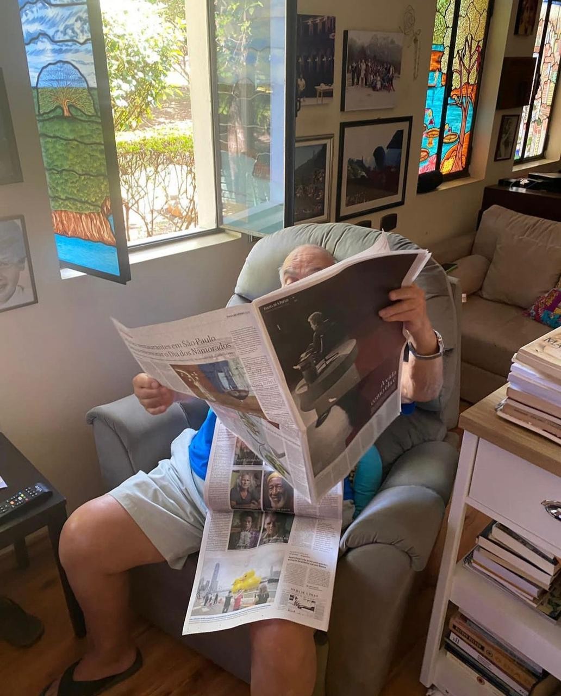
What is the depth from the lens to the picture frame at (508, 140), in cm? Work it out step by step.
Edge pixels: (511, 114), (503, 161)
Real size across the line of sight ~ 30.1 cm
Apparent size = sqrt((511 - 503)**2 + (161 - 114)**2) = 48 px
Focal length ~ 570 px
Distance = focal length * real size / apparent size = 570 * 30.1 / 48 = 357.4 cm
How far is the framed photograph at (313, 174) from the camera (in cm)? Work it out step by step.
Edge pixels: (313, 136), (312, 222)
Real size across the line of sight ~ 35.9 cm
Apparent size = sqrt((313 - 312)**2 + (222 - 136)**2) = 86 px
Distance = focal length * real size / apparent size = 570 * 35.9 / 86 = 237.9 cm
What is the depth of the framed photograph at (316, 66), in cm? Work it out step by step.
Edge pixels: (316, 15), (315, 101)
Real size across the line of sight ~ 33.0 cm
Apparent size = sqrt((316 - 315)**2 + (101 - 15)**2) = 86 px
Distance = focal length * real size / apparent size = 570 * 33.0 / 86 = 218.7 cm
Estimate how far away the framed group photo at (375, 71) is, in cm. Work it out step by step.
Edge pixels: (371, 31), (371, 110)
Real size across the line of sight ~ 33.5 cm
Apparent size = 110 - 31 = 79 px
Distance = focal length * real size / apparent size = 570 * 33.5 / 79 = 241.7 cm
